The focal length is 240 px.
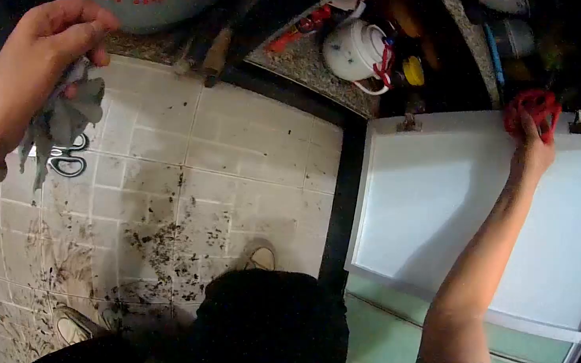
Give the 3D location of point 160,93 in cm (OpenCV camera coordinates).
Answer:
(-24.8, -17.1, 39.5)

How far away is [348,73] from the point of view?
1.379 feet

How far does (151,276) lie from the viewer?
404mm

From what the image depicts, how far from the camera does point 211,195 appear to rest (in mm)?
480

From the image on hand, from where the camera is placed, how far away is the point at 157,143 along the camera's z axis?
0.404 m

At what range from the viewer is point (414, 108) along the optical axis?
449 millimetres

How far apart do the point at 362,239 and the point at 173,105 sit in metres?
0.487

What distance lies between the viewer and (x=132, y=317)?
0.378 meters

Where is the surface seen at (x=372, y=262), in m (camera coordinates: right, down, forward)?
(0.181, 0.176, 0.488)

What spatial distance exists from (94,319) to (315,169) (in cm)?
64.8

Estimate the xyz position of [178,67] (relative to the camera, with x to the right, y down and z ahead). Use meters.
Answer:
(-0.213, -0.221, 0.393)

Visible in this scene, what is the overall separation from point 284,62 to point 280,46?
3.1 centimetres

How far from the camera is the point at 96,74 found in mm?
312

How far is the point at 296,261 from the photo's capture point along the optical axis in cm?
60.7

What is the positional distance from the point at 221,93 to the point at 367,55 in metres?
0.302

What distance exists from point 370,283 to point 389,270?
0.060 metres

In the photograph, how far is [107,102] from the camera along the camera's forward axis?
33.4cm
